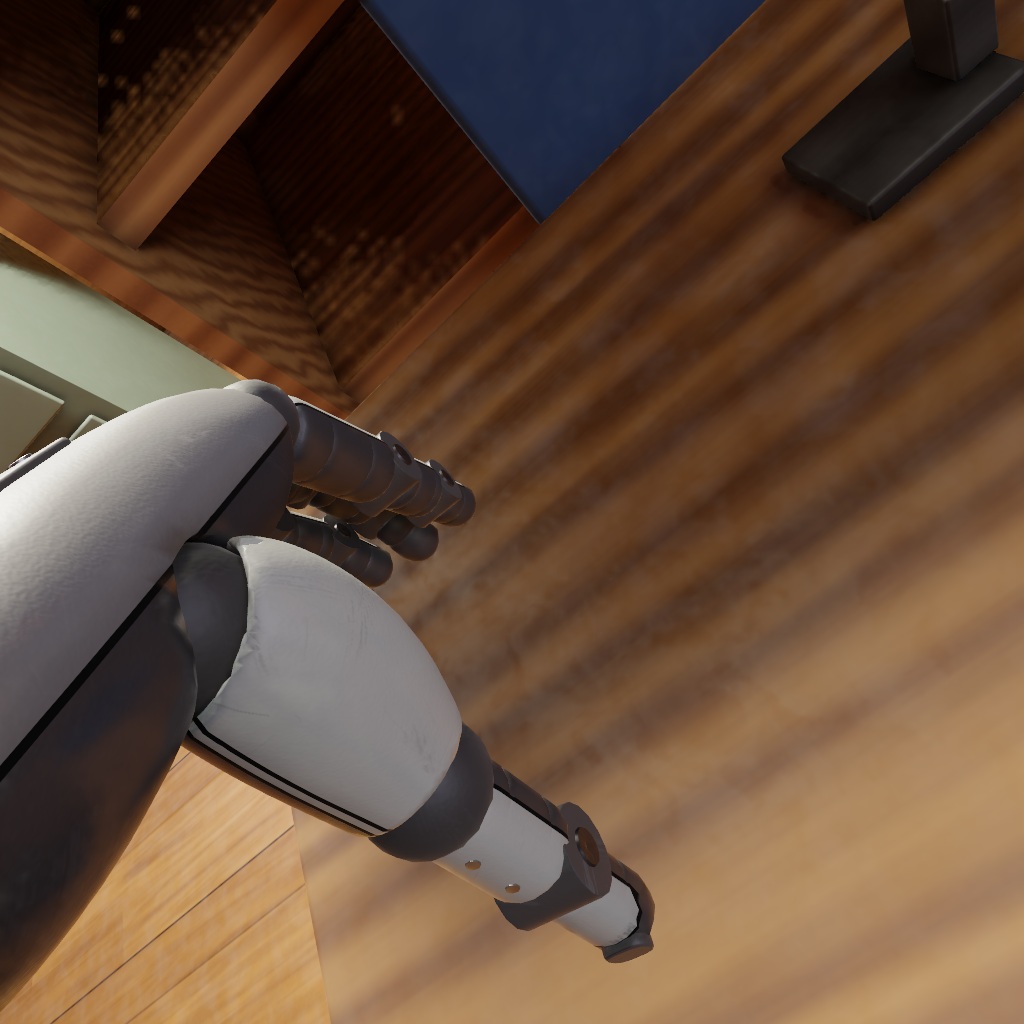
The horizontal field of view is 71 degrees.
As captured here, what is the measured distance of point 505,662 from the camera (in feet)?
1.420

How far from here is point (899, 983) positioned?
0.882 feet

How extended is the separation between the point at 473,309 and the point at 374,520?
17.63 inches

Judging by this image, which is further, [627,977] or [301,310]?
[301,310]

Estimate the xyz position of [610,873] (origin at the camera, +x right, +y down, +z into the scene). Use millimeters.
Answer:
(15, 56, 111)

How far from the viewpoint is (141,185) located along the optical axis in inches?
27.31

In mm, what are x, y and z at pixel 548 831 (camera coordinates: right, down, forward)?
(5, 46, 103)

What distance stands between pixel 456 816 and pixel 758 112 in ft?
1.761

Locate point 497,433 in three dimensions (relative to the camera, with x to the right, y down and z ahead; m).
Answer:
(-0.010, -0.057, 0.517)

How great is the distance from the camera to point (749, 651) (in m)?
0.350

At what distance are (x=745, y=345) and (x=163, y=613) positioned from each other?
408 millimetres

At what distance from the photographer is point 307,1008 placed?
4.549 feet

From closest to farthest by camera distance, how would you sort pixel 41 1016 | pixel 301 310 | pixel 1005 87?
pixel 1005 87, pixel 301 310, pixel 41 1016

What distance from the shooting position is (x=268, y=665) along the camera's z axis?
0.238ft

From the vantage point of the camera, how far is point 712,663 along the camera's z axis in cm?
35.8

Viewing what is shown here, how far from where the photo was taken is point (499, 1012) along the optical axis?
0.352m

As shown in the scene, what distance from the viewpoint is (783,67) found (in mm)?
493

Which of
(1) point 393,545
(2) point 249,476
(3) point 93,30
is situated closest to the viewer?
(2) point 249,476

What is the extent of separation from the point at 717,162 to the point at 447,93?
11.16 inches

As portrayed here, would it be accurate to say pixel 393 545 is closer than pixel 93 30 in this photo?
Yes

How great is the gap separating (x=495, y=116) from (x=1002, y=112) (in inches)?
16.95

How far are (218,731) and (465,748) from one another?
0.033 meters

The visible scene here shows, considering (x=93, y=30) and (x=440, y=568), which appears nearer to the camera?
(x=440, y=568)
